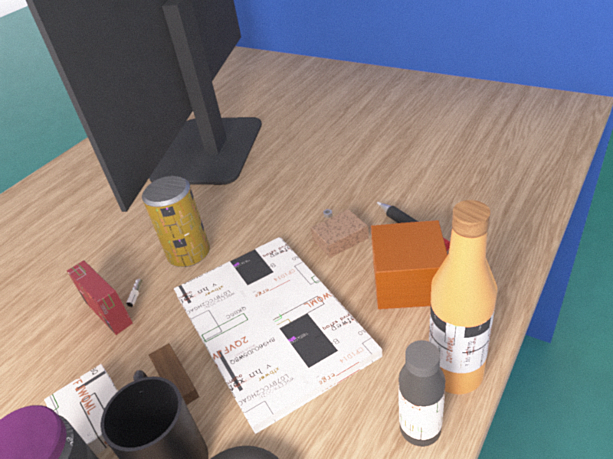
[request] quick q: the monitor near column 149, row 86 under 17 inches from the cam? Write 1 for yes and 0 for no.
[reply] 0
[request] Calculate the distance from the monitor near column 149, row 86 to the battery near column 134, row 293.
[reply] 11.9 inches.
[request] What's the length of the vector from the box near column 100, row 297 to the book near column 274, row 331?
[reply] 8.6 inches.
